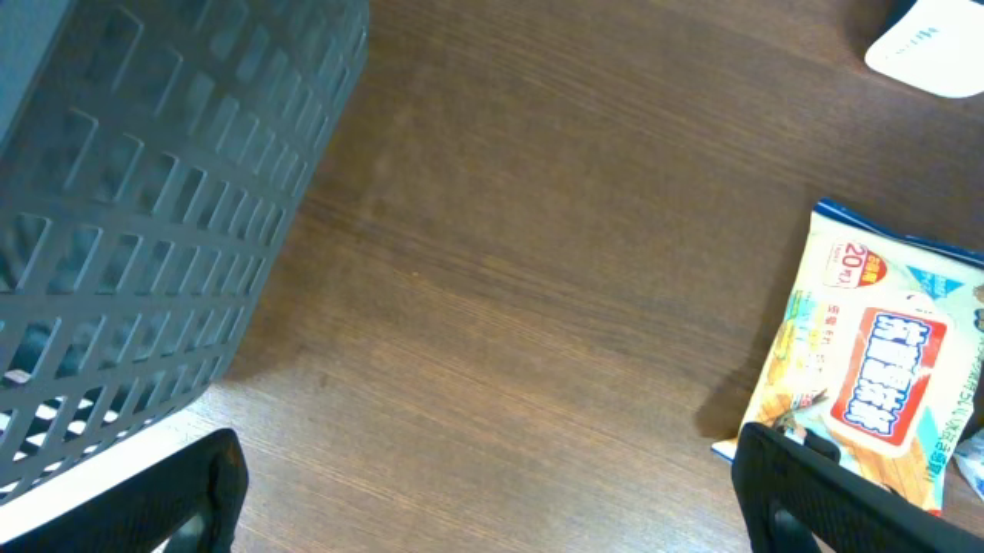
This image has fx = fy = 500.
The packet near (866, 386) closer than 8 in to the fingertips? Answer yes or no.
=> no
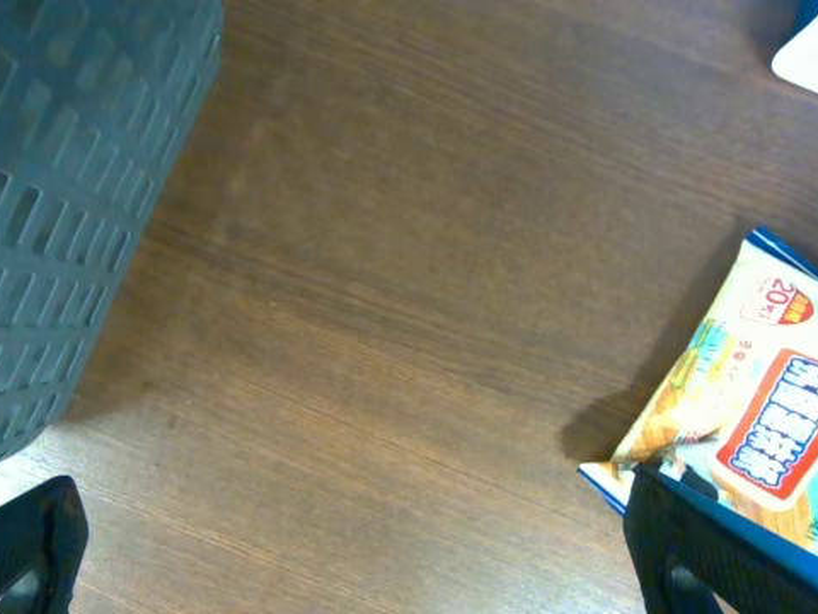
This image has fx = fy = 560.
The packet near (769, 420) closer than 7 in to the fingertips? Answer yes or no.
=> no
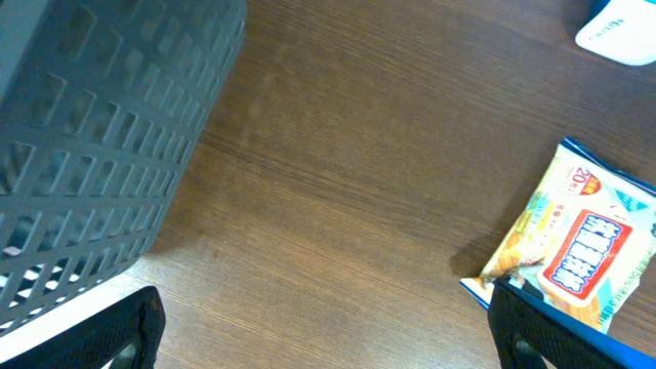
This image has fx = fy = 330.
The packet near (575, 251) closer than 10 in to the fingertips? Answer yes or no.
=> no
